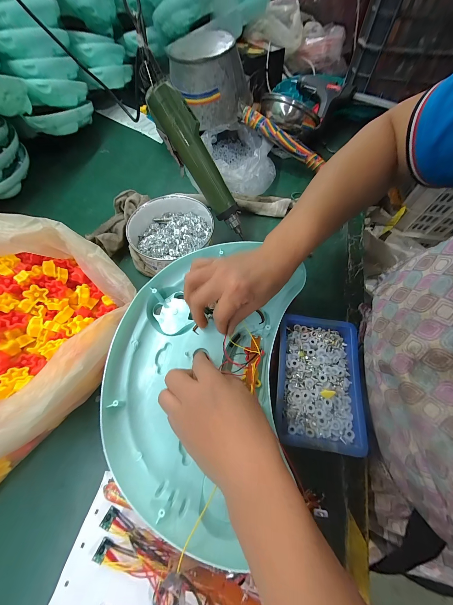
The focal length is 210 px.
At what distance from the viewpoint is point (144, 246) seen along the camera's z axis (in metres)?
0.359

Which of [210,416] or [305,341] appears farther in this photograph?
[305,341]

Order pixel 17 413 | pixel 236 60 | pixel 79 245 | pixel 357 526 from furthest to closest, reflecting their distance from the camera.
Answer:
pixel 236 60 → pixel 79 245 → pixel 357 526 → pixel 17 413

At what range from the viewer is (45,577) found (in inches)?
8.48

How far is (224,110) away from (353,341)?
1.534ft

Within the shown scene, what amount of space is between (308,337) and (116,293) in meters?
0.269

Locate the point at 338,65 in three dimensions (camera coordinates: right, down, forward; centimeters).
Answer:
(29.3, -61.9, 56.2)

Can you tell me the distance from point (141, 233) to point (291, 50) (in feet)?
2.010

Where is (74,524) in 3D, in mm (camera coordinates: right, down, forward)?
(-165, 241, 234)

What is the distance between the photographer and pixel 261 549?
13.8 cm

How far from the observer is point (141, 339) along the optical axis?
0.935ft

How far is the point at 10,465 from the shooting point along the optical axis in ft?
0.785

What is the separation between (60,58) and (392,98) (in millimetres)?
637

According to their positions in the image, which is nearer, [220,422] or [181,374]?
[220,422]

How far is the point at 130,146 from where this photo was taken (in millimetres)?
508

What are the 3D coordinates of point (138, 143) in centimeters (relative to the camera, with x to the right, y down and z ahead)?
(-21.1, -38.2, 51.6)

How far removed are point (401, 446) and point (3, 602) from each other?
421 mm

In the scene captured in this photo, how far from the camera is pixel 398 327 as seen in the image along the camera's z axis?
0.656 feet

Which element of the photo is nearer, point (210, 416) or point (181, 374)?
point (210, 416)

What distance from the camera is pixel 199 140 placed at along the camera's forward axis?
31.6cm

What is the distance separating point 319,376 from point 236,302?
5.12 inches

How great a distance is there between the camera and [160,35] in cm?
49.3

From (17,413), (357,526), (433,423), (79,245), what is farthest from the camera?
(79,245)
